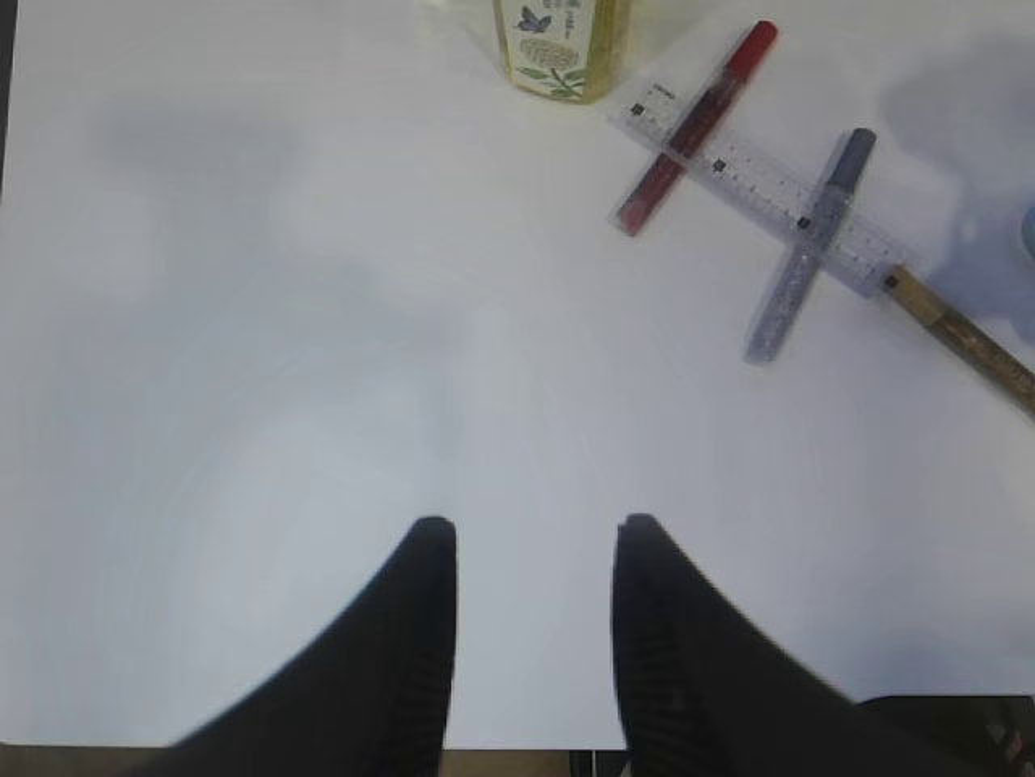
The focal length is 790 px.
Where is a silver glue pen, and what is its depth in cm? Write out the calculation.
Location: (806, 242)
Edges: (758, 363), (863, 129)
Size in pixels = sqrt((863 - 758)^2 + (363 - 129)^2) = 256 px
True size: about 12.9 cm
Distance from the camera = focal length * true size / size in pixels = 790 * 12.9 / 256 = 39.8 cm
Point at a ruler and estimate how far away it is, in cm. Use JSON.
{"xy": [762, 191], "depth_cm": 40.7}
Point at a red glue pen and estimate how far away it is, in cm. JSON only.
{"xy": [697, 123], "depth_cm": 40.6}
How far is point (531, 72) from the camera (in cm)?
39.3
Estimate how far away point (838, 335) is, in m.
0.397
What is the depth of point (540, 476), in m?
0.394
